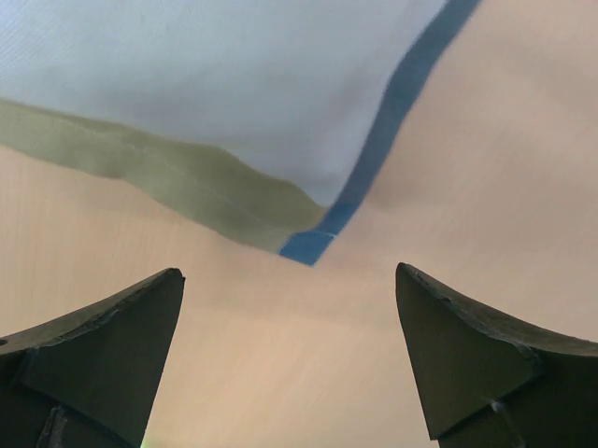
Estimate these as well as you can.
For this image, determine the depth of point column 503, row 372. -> 0.072 m
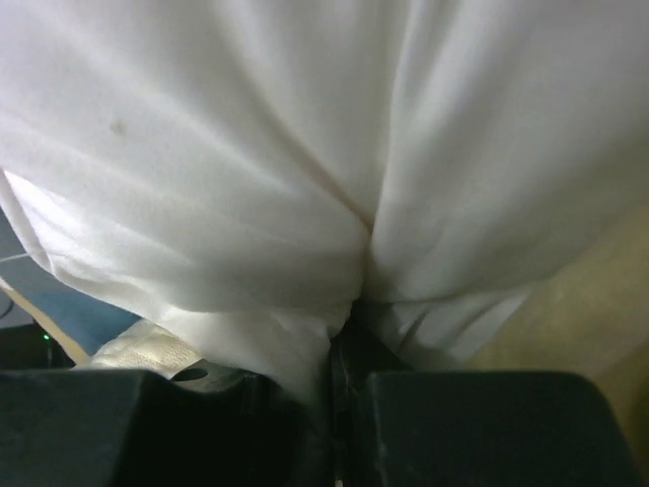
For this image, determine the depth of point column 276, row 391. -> 0.081 m
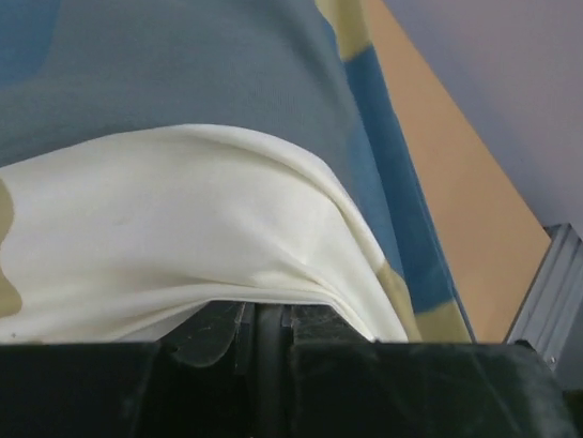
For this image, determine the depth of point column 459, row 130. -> 0.547 m
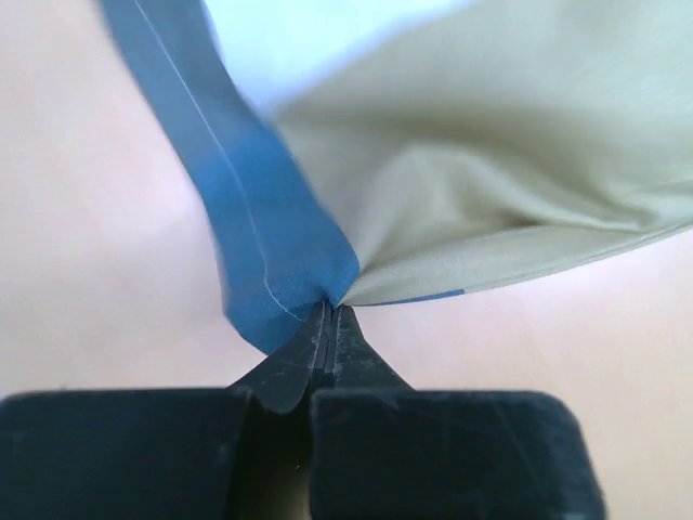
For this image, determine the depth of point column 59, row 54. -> 0.213 m
